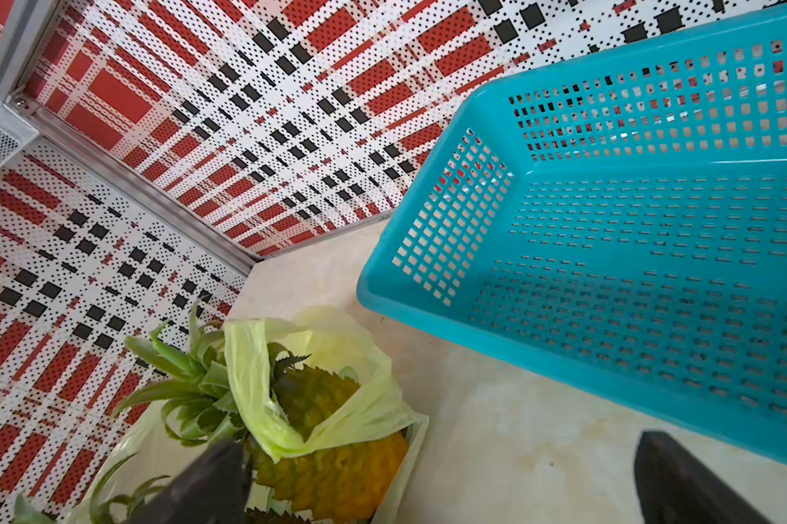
Operator: How far is the green-brown pineapple near (333, 482) laterally from where the fingertips are?
A) right: 7.8 cm
B) left: 7.8 cm
Robot: B) left: 7.8 cm
Operator: In this picture, the teal basket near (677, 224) is left of the gripper or right?
A) right
B) left
Robot: A) right
Operator: I'm the arm. In my wrist camera, how far is the green-brown pineapple near (333, 482) above or below where I'm pointing?
A) up: 21.0 cm
B) down: 21.0 cm
Robot: B) down: 21.0 cm
Operator: How much reach is still needed along the approach axis to get level with the teal basket?
A) 25.5 cm
B) 41.4 cm
Robot: A) 25.5 cm
